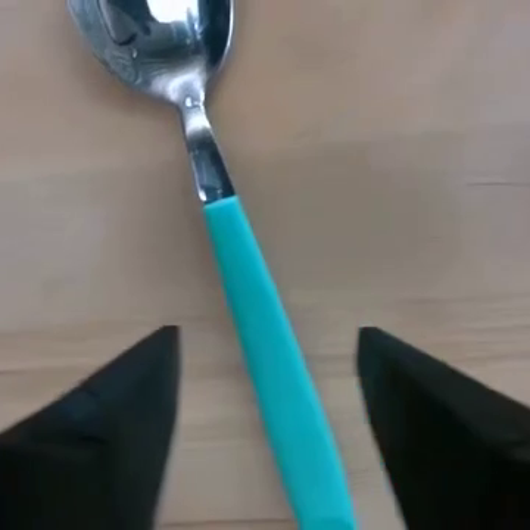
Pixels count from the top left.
Input: In this picture, the spoon is left of the gripper or right?
Output: left
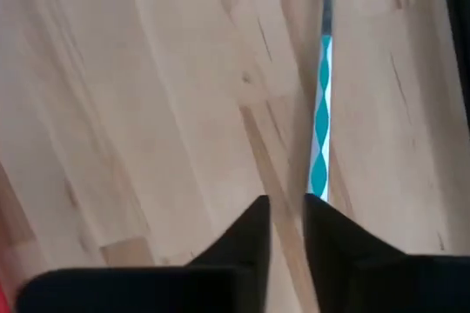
Input: In this picture, the teal-striped straw is left of the gripper or right?
Output: right
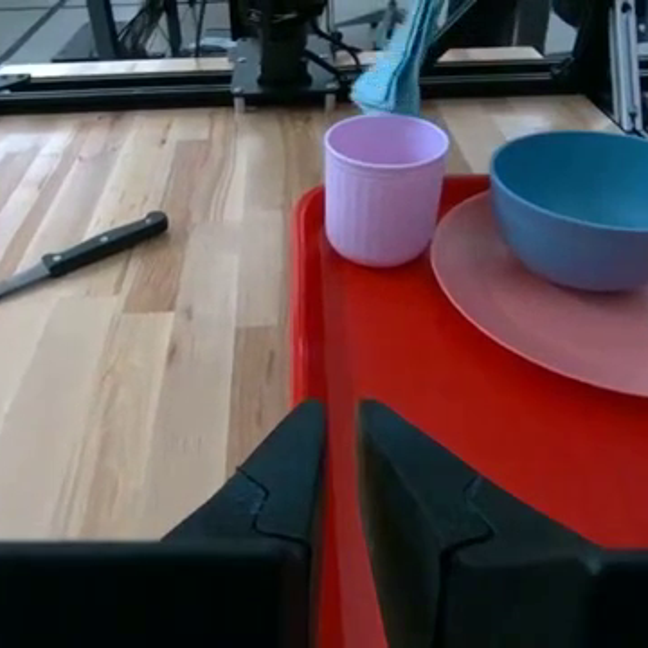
Input: In this picture, the light blue cloth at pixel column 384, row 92 is left of the gripper or right?
Output: right
